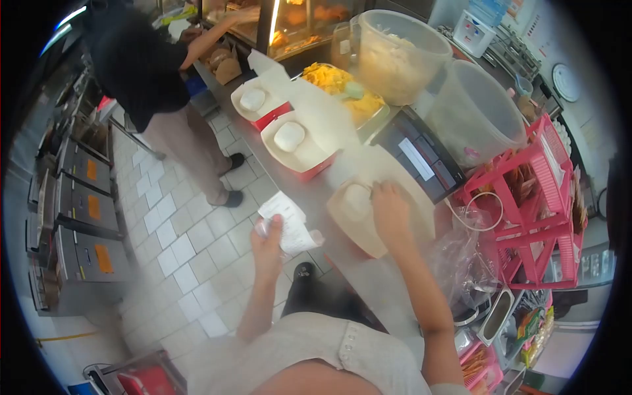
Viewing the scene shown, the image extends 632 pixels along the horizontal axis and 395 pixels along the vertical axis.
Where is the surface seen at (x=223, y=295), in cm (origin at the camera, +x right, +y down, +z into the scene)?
(-60.5, 62.3, 118.1)

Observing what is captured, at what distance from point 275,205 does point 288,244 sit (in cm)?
7.2

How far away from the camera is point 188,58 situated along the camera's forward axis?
0.402m

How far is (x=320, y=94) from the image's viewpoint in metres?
0.403

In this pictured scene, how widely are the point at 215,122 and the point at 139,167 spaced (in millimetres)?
889

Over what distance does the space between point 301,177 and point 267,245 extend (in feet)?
0.775

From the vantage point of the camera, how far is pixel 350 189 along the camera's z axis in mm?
491

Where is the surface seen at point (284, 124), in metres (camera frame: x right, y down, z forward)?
(-0.079, -0.221, 0.534)

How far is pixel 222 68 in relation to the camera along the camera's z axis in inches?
20.56

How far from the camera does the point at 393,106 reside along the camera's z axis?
1.912ft

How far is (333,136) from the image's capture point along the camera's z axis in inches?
18.63

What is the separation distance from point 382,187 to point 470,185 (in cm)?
31.0

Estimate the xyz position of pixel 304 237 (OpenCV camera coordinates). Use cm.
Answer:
(-1.3, 5.6, 33.8)

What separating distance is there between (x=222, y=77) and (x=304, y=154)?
0.443 m

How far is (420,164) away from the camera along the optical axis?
1.524ft

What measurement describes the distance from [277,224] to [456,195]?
53.3 centimetres

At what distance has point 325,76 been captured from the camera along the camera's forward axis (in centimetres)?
51.9

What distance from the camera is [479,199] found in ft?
1.618
